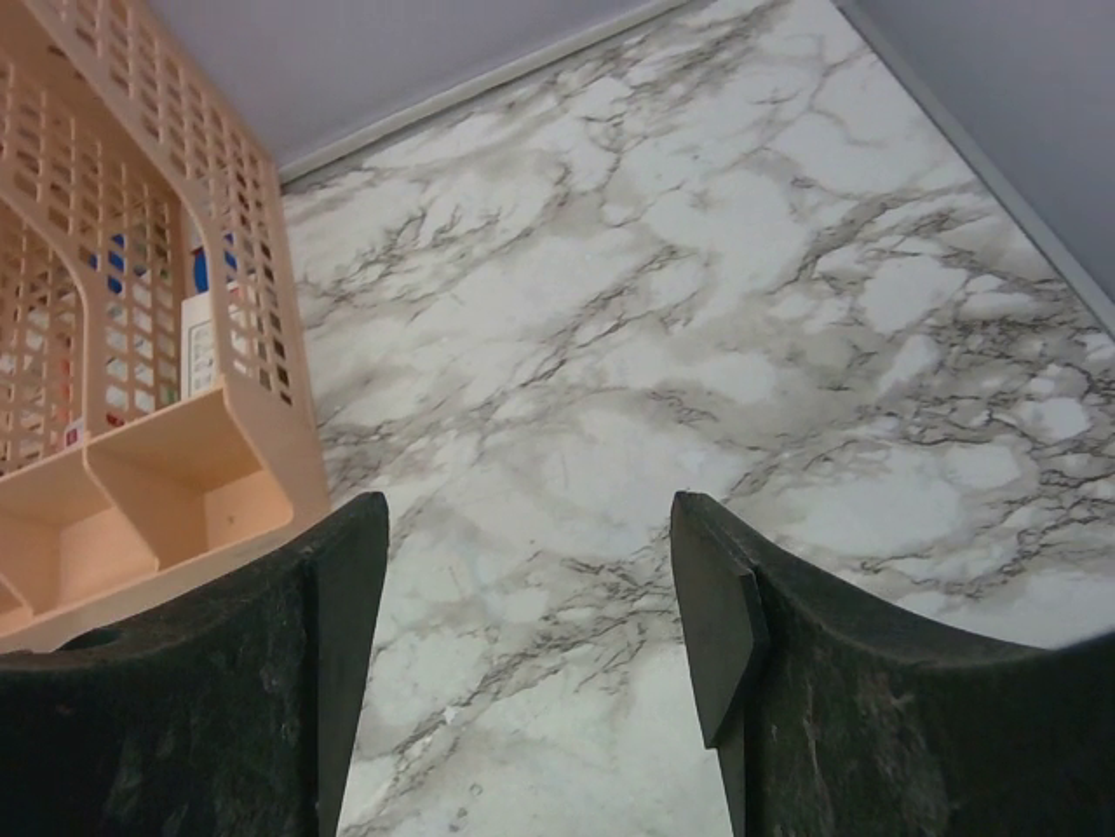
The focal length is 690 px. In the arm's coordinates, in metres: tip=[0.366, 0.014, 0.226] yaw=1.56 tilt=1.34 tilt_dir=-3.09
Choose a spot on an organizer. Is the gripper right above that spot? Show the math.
Organizer: at (157, 471)
Spot straight below the gripper: (653, 641)
Gap right in the picture ≈ -0.266 m
Gap up in the picture ≈ 0.095 m
Picture right, in the arm's axes = (cos(yaw), sin(yaw)) = (cos(1.56), sin(1.56)) = (0.011, 1.000)
Picture up, in the arm's axes = (-sin(yaw), cos(yaw)) = (-1.000, 0.011)
Move = gap right × picture right + gap up × picture up = -0.266 × (0.011, 1.000) + 0.095 × (-1.000, 0.011) = (-0.098, -0.265) m
New position = tip + move = (0.366, 0.014) + (-0.098, -0.265) = (0.268, -0.251) m
Length of the move = √((-0.098)² + (-0.265)²) = 0.283 m
Lined up (within 0.02 m)? 0.283 ≥ 0.02, so no
